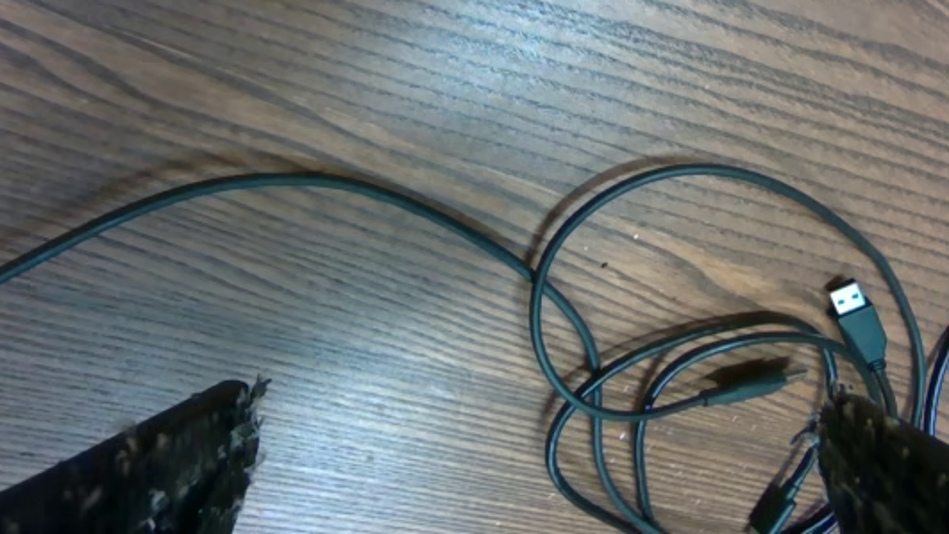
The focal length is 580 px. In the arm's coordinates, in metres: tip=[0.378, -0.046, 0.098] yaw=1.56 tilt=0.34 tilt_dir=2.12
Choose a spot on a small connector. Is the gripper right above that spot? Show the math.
Small connector: pixel (856, 317)
Where the gripper would land: (454, 231)
Gap right in the picture ≈ 0.171 m
Gap up in the picture ≈ -0.051 m
Picture right, in the arm's axes = (cos(yaw), sin(yaw)) = (cos(1.56), sin(1.56)) = (0.011, 1.000)
Picture up, in the arm's axes = (-sin(yaw), cos(yaw)) = (-1.000, 0.011)
Move = gap right × picture right + gap up × picture up = 0.171 × (0.011, 1.000) + (-0.051) × (-1.000, 0.011) = (0.053, 0.170) m
Goal = tip + move = (0.378, -0.046) + (0.053, 0.170) = (0.431, 0.124) m
Length of the move = √(0.053² + 0.170²) = 0.178 m
Lined up (within 0.02 m)? 0.178 ≥ 0.02, so no
